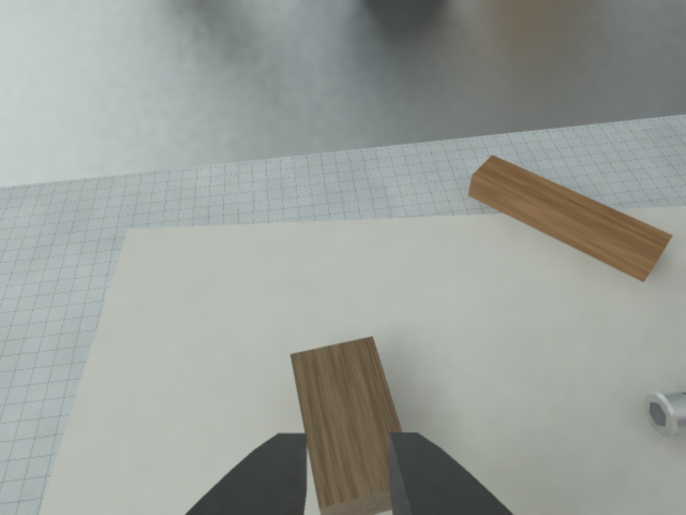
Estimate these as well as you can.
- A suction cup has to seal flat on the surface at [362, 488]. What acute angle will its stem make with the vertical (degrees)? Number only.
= 0
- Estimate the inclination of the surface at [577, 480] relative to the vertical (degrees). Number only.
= 90
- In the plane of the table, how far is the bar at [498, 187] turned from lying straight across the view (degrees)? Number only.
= 40
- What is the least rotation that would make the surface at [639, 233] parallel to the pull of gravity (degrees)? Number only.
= 90
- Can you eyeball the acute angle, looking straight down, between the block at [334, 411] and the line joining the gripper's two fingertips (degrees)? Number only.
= 77
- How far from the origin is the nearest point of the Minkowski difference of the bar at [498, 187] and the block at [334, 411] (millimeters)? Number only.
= 121
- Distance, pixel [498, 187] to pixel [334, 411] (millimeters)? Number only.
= 158
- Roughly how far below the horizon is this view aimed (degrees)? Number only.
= 50
